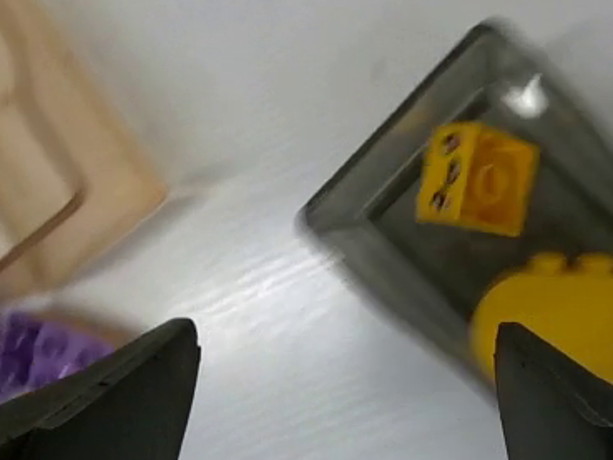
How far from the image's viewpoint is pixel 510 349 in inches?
5.00

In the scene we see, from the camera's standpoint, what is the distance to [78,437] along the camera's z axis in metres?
0.094

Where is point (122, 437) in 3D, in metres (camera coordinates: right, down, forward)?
(-0.030, 0.034, 0.109)

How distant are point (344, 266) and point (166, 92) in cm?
10.1

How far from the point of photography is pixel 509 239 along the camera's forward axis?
0.235 m

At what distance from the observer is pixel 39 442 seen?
8.4 centimetres

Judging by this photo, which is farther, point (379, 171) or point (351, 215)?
point (351, 215)

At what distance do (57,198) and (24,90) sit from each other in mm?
48

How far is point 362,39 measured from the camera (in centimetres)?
24.9

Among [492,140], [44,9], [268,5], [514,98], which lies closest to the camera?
[492,140]

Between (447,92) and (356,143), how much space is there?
2.28 inches

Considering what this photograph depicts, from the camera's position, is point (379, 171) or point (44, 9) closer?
point (379, 171)

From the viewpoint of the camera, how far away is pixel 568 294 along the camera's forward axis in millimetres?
197

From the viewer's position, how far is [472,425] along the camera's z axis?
9.50 inches

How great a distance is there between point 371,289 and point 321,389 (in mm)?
45

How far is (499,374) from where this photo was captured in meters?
0.139

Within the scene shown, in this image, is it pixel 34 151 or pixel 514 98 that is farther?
pixel 34 151

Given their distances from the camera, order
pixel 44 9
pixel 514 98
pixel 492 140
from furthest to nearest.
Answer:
pixel 44 9, pixel 514 98, pixel 492 140

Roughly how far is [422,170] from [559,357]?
0.134 meters

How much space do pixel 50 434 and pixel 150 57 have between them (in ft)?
0.694

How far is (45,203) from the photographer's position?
28.7 cm

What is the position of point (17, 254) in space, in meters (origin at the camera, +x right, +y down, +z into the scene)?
(-0.119, 0.011, 0.281)

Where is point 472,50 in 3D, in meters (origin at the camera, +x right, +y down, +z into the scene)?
(0.046, -0.050, 0.180)
